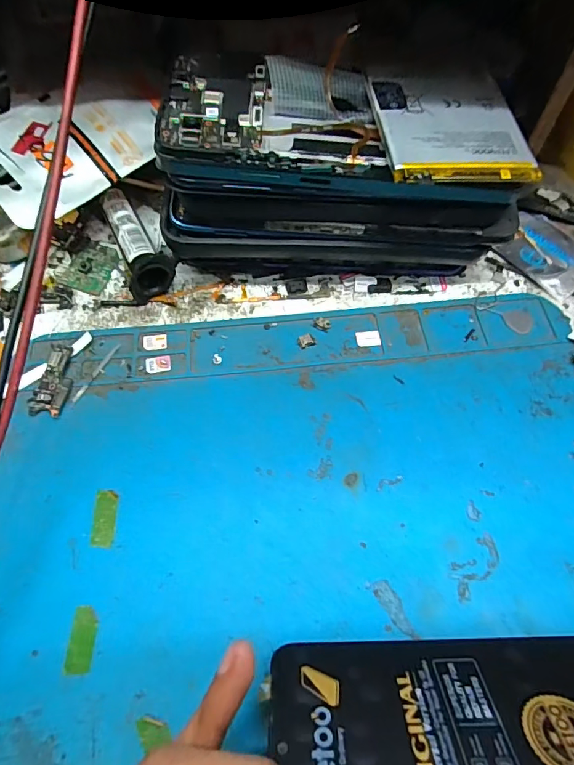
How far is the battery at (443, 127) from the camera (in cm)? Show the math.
Edges: (368, 75), (539, 180)
Real size ~ 8.8 cm
Apparent size = sqrt((539 - 368)**2 + (180 - 75)**2) = 201 px
Focal length ~ 440 px
Depth = focal length * real size / apparent size = 440 * 8.8 / 201 = 19.3 cm
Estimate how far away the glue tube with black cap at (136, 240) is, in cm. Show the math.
Edges: (118, 188), (155, 297)
Real size ~ 6.6 cm
Apparent size = sqrt((155 - 118)**2 + (297 - 188)**2) = 115 px
Depth = focal length * real size / apparent size = 440 * 6.6 / 115 = 25.3 cm
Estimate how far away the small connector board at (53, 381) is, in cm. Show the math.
Edges: (67, 345), (34, 415)
Real size ~ 3.9 cm
Apparent size = sqrt((67 - 34)**2 + (415 - 345)**2) = 77 px
Depth = focal length * real size / apparent size = 440 * 3.9 / 77 = 22.3 cm
